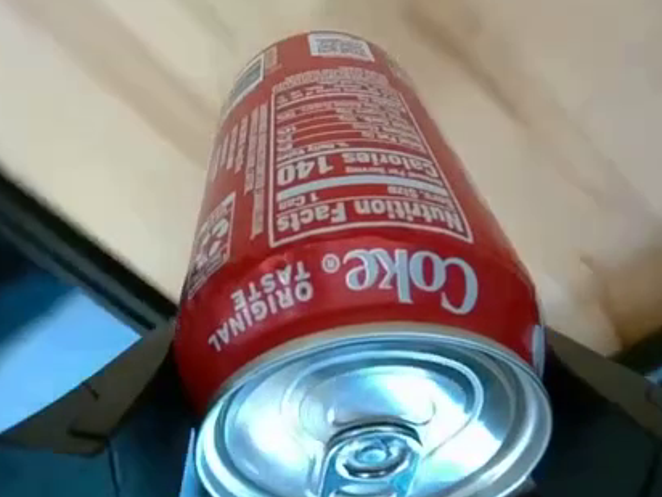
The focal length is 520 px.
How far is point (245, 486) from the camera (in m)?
0.08
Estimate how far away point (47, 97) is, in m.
0.23
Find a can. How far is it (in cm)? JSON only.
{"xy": [362, 351], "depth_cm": 6.8}
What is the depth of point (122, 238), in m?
0.26
